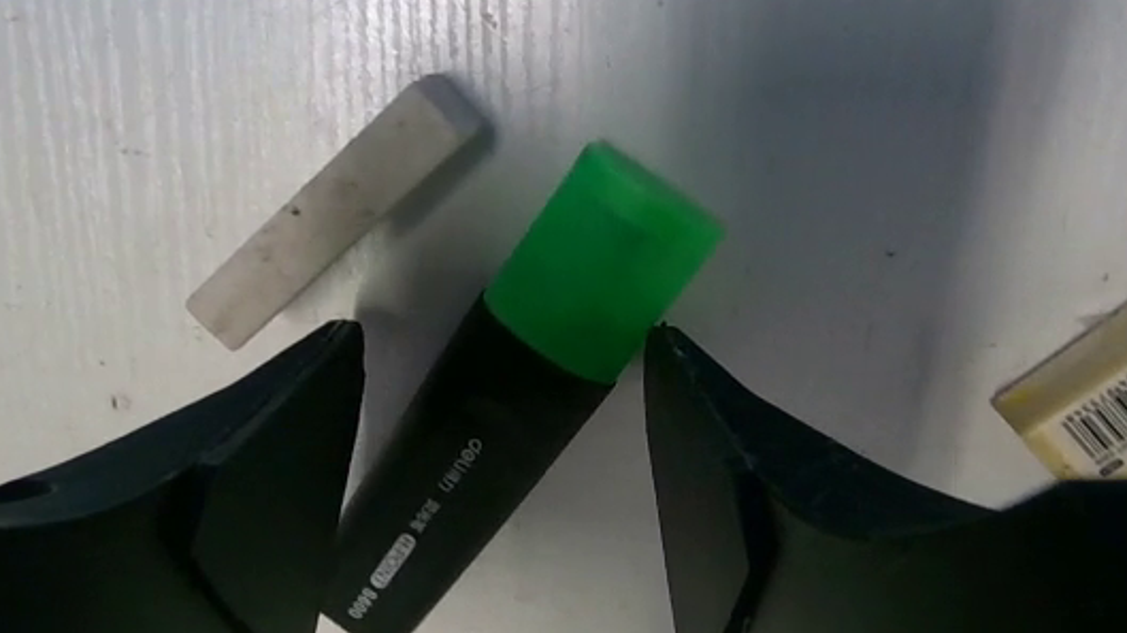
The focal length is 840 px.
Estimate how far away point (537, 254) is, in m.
0.14
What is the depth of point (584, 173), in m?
0.14
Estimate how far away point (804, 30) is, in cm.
13.4
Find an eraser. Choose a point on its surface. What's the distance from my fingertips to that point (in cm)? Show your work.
Where the fingertips would meet: at (499, 343), depth ≈ 14.9 cm
Eraser: at (429, 122), depth ≈ 12.5 cm
Ahead = object depth - fingertip depth = 12.5 - 14.9 = -2.4 cm
Right of the fingertips ≈ -1.0 cm
Down from the fingertips ≈ -3.6 cm
Total distance = √(ahead² + right² + down²) = √((-2.4)² + (-1.0)² + (-3.6)²) = 4.4 cm
